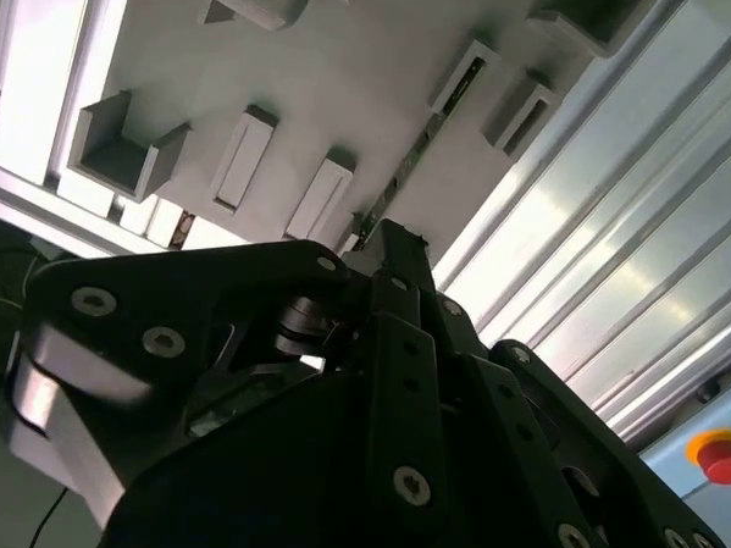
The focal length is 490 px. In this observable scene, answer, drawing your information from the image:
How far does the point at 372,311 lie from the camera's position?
11.0cm

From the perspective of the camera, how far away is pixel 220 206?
27.0cm

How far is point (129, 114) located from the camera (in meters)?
0.258

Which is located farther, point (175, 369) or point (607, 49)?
point (607, 49)

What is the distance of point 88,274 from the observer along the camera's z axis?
7.9cm

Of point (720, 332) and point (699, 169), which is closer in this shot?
point (699, 169)

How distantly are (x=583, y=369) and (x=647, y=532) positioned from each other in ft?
0.927

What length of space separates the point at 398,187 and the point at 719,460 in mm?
277

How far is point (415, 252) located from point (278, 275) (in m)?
0.064

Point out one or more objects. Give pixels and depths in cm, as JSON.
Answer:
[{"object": "plate", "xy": [342, 87], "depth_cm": 24.5}]

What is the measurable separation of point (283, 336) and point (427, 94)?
0.177 meters

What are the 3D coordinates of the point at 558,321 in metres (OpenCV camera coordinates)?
(0.129, 0.032, 0.323)

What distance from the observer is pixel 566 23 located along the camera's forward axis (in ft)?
0.634

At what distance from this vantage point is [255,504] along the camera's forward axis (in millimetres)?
61

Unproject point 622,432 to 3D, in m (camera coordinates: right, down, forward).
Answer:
(0.200, 0.123, 0.373)

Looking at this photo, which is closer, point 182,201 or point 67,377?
point 67,377

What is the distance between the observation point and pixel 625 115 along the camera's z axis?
0.832 feet

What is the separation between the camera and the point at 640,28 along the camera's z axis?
23.3 centimetres
